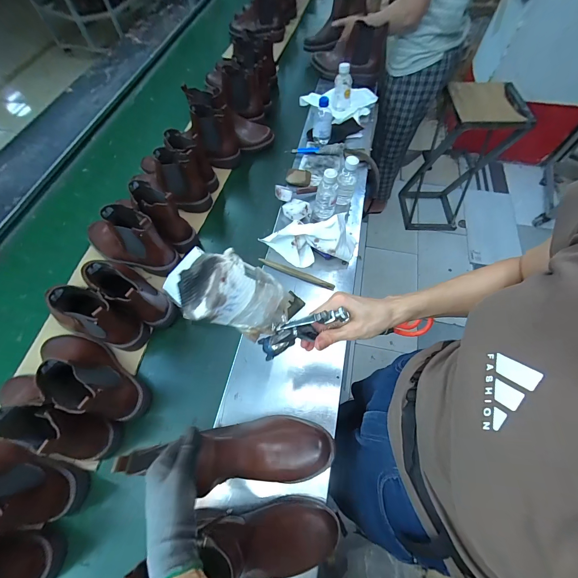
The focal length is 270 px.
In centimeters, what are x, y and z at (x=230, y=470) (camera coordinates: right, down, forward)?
(-8.2, 25.5, 38.8)

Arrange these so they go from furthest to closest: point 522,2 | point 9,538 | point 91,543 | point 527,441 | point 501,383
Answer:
point 522,2
point 91,543
point 9,538
point 501,383
point 527,441

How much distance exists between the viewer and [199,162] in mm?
783

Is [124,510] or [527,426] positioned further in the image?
[124,510]

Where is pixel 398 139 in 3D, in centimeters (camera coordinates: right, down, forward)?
(52.8, -72.0, 132.3)

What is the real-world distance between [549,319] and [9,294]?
1068 mm

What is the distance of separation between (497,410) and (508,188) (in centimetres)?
239.4

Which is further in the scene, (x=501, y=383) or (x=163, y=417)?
(x=163, y=417)

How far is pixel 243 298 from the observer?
0.316 metres

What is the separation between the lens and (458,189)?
1915mm

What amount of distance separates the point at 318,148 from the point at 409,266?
1.198m

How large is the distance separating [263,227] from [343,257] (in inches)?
10.95

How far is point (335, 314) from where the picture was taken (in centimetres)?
34.1

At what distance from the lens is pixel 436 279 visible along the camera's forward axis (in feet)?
5.374

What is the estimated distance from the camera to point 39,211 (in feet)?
2.657

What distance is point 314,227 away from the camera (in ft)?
2.092

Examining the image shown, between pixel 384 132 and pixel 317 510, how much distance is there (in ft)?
4.750

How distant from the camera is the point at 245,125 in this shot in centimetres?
91.6

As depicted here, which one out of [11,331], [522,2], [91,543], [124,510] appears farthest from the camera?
[522,2]

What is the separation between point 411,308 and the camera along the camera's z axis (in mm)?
359

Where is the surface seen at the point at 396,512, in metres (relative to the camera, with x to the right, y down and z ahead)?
(0.135, 0.282, 0.347)

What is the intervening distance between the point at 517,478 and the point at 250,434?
0.341 metres
